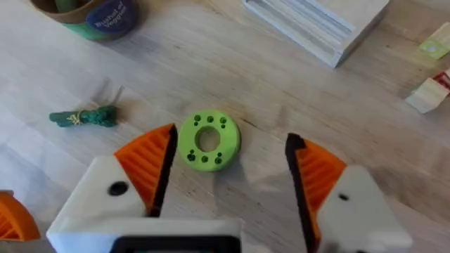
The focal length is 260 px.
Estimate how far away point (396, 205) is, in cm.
32.6
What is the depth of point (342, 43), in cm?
33.2
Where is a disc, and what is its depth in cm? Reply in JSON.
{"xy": [208, 140], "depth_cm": 37.9}
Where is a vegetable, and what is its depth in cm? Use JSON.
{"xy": [86, 117], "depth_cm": 39.9}
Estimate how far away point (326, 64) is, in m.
0.38
